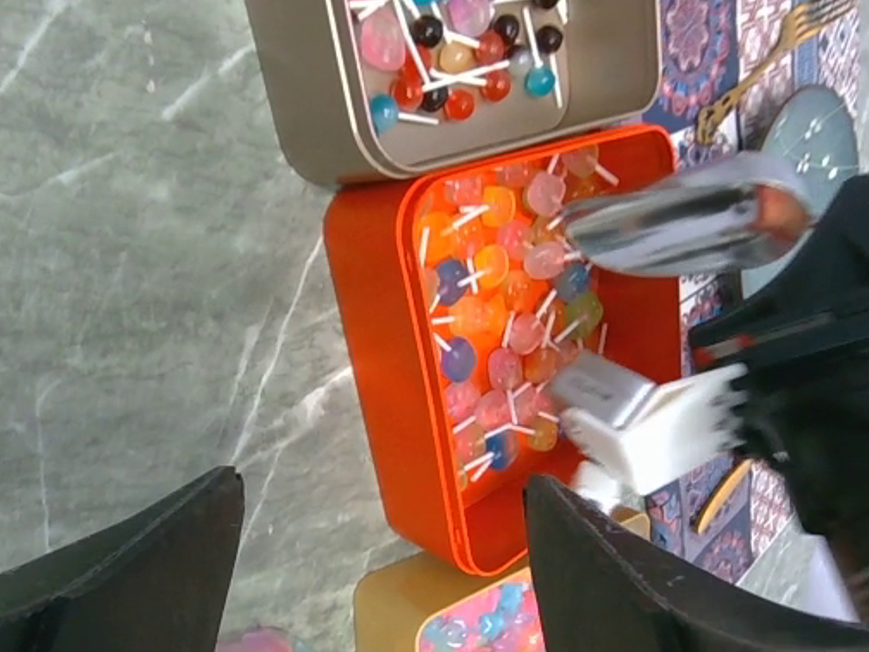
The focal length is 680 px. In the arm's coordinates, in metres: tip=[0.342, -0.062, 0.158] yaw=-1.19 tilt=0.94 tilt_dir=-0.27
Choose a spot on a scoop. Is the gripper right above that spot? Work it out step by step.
Scoop: pixel (735, 213)
Where the gripper would land: (154, 397)
Gap right in the image ~ 0.230 m
Gap up in the image ~ 0.076 m
Image right, in the arm's axes = (cos(yaw), sin(yaw)) = (cos(-1.19), sin(-1.19)) = (0.372, -0.928)
Image up, in the arm's axes = (-sin(yaw), cos(yaw)) = (0.928, 0.372)
Move = gap right * image right + gap up * image up = 0.230 * (0.372, -0.928) + 0.076 * (0.928, 0.372) = (0.156, -0.185) m
New position = tip + move = (0.342, -0.062) + (0.156, -0.185) = (0.498, -0.247) m
Length of the move = sqrt(0.156**2 + (-0.185)**2) = 0.242 m
Lined up (within 0.02 m)? 0.242 >= 0.02, so no
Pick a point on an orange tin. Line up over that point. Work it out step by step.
Orange tin: pixel (406, 383)
Where the gripper would land: (154, 397)
Gap right in the image ~ 0.092 m
Gap up in the image ~ 0.001 m
Image right, in the arm's axes = (cos(yaw), sin(yaw)) = (cos(-1.19), sin(-1.19)) = (0.372, -0.928)
Image up, in the arm's axes = (-sin(yaw), cos(yaw)) = (0.928, 0.372)
Move = gap right * image right + gap up * image up = 0.092 * (0.372, -0.928) + 0.001 * (0.928, 0.372) = (0.035, -0.085) m
New position = tip + move = (0.342, -0.062) + (0.035, -0.085) = (0.377, -0.147) m
Length of the move = sqrt(0.035**2 + (-0.085)**2) = 0.092 m
Already lined up (within 0.02 m)? 0.092 >= 0.02, so no
